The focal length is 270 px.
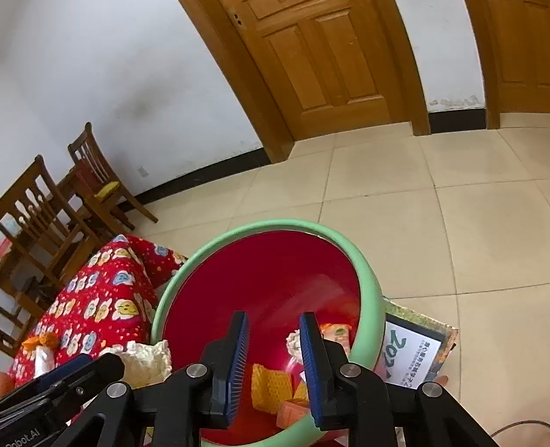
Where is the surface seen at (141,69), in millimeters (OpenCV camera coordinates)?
(-848, -1016, 1374)

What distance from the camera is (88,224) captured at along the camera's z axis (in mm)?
1350

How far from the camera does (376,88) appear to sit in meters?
1.353

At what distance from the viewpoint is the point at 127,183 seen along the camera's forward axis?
2199 mm

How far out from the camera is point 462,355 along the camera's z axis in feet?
1.595

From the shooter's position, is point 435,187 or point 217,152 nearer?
point 435,187

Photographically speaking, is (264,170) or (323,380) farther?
(264,170)

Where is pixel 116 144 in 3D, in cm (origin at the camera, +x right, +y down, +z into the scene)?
(-131.0, -68.4, 189.1)

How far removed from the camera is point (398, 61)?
108.5 cm

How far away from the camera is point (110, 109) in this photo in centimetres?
164.1

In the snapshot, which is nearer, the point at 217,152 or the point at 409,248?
the point at 409,248

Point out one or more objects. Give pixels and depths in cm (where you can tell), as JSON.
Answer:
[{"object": "printed card", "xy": [412, 354], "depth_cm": 33.0}, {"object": "small white wad", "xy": [293, 341]}, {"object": "orange block", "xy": [293, 415]}]

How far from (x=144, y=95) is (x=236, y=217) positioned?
1094mm

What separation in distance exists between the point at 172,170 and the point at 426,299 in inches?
75.00

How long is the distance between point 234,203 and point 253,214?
0.675 ft

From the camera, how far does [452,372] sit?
470mm

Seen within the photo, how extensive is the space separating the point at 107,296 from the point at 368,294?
314 mm

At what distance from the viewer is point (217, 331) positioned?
0.332 metres
